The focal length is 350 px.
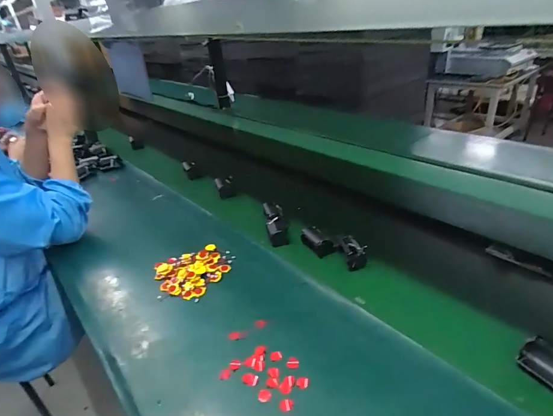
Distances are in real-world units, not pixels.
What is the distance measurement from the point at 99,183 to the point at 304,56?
1119 millimetres

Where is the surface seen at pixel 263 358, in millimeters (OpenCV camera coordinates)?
(-20, 223, 507)

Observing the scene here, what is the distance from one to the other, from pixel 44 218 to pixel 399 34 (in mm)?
826

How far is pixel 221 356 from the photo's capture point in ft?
1.703

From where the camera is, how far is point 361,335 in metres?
0.494

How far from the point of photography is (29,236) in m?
0.799

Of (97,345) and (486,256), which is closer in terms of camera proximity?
(97,345)

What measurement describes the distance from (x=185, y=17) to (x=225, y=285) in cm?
51.3

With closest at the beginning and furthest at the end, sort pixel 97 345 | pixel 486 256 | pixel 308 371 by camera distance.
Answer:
pixel 308 371 < pixel 97 345 < pixel 486 256

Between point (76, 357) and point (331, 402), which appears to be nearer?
point (331, 402)

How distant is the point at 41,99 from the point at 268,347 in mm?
969

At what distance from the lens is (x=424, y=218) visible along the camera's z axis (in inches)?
31.55

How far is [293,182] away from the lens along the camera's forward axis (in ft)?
4.395

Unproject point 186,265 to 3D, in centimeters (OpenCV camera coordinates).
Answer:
(-18.6, 11.9, 71.4)

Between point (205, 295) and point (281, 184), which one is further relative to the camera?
point (281, 184)

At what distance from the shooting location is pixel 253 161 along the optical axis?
1.425 meters

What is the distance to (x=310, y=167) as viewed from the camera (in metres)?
1.283

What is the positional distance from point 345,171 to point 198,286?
699 mm

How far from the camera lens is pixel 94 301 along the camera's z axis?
2.201ft

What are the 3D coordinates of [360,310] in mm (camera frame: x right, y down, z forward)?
(133, 163, 546)

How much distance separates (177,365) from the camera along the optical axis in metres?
0.521

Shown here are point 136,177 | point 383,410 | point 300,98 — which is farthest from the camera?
point 300,98

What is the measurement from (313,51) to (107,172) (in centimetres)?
104.2
